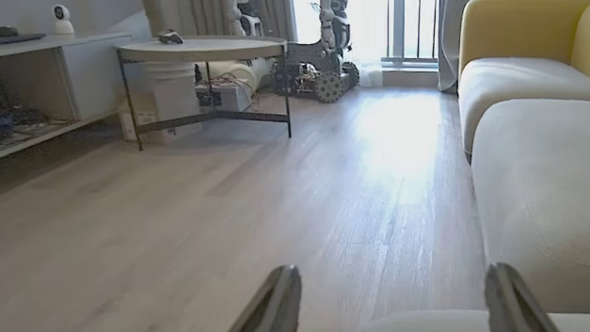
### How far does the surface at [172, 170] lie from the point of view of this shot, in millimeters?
approximately 2176 mm

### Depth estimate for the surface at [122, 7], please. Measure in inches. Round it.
approximately 125 in

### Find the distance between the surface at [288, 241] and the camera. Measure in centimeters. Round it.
approximately 145 cm

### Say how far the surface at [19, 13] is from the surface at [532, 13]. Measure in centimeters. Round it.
approximately 264 cm

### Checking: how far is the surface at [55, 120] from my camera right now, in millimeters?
approximately 2345 mm

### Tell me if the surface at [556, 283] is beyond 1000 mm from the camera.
no

